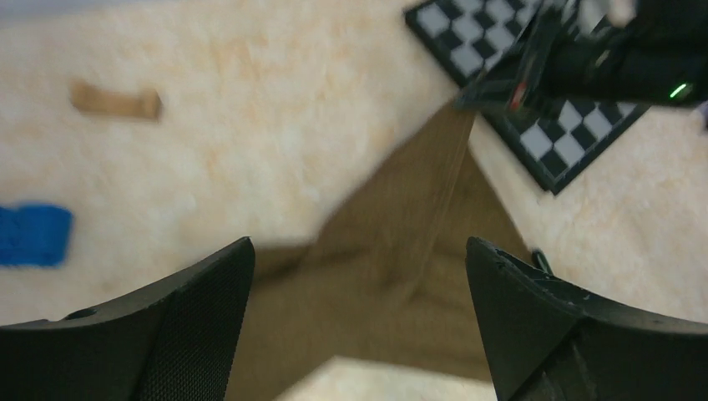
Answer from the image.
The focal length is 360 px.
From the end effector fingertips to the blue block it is 321 mm.
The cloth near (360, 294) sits 233 mm from the gripper's fingertips.
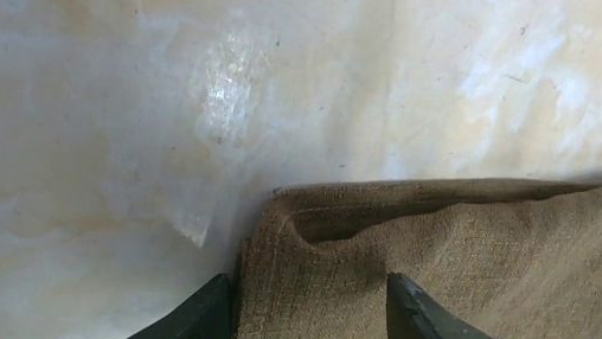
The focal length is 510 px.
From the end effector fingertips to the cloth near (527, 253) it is 103 mm.
